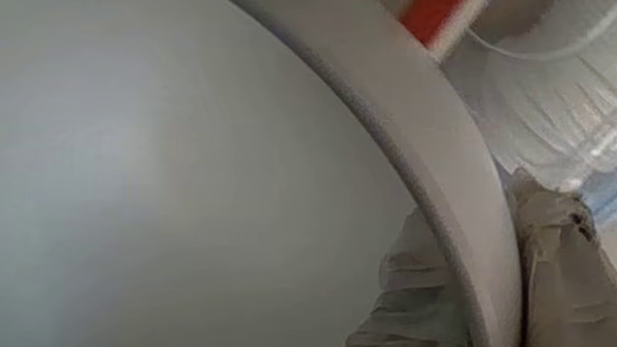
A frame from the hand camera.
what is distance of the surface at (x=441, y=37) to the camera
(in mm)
It's roughly 160 millimetres from the lens.

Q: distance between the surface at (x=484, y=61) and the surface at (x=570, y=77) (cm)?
Somewhere around 5 centimetres.

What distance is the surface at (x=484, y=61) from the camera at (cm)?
Somewhere near 37 centimetres.

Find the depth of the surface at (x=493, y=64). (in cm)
I'd say 37 centimetres.

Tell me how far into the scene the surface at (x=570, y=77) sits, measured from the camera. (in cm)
About 34 centimetres from the camera.

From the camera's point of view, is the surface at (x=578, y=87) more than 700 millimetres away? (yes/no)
No

